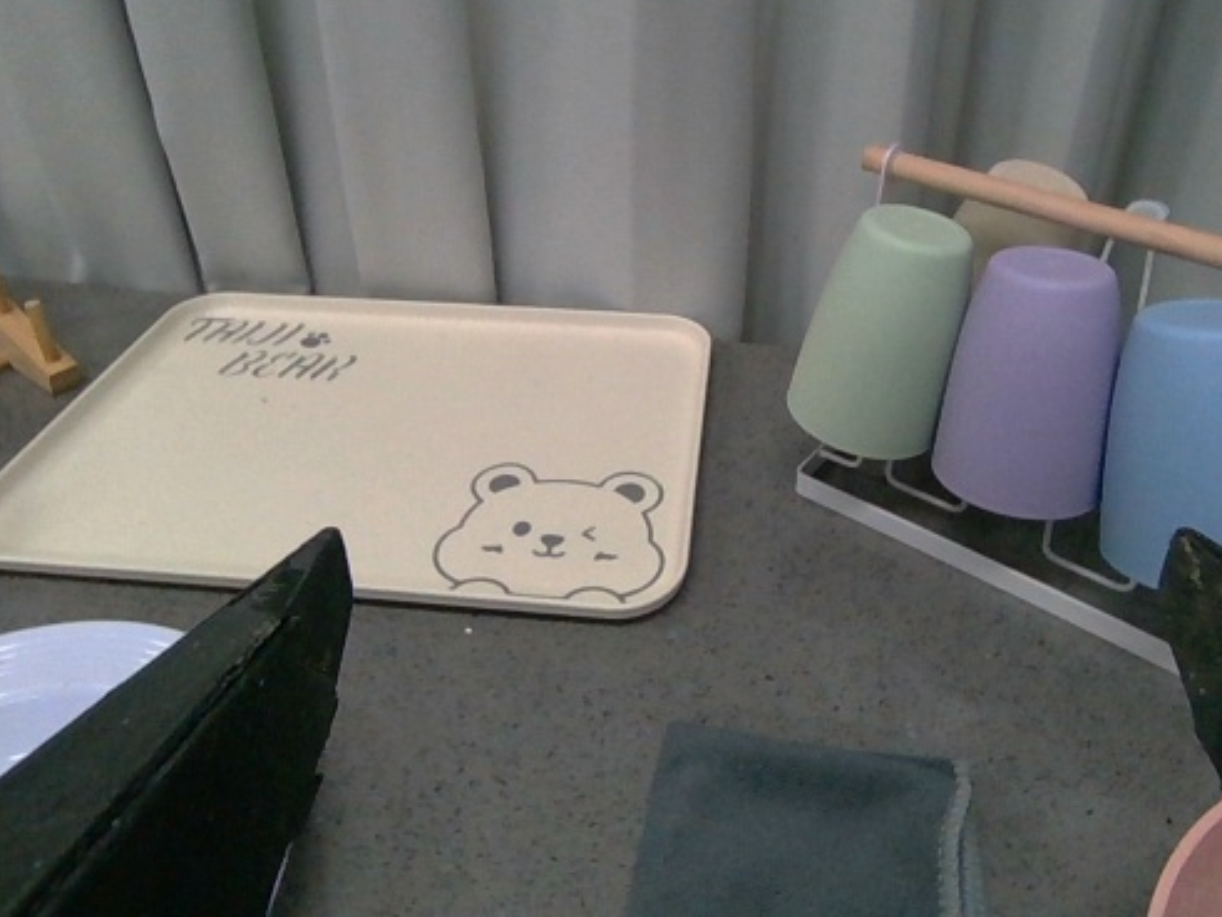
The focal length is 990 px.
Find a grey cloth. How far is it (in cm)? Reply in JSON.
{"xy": [761, 823], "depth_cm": 36.3}
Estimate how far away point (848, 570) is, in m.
0.495
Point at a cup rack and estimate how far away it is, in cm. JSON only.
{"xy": [897, 500], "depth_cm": 52.7}
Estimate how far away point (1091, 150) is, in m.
0.610
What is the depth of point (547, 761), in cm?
39.7
